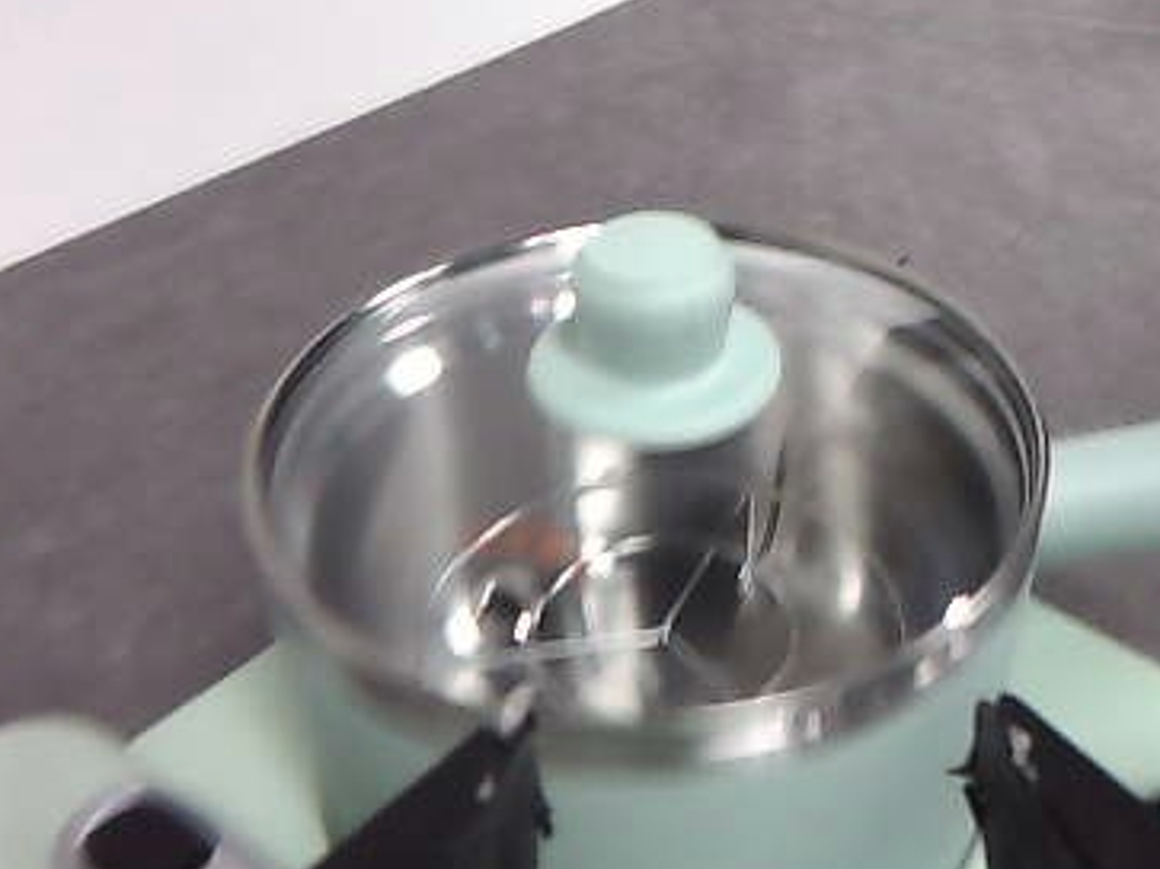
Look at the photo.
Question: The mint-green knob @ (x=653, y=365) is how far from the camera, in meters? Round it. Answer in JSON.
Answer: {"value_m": 0.27}

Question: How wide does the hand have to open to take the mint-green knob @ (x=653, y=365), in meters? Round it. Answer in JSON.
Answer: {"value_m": 0.04}

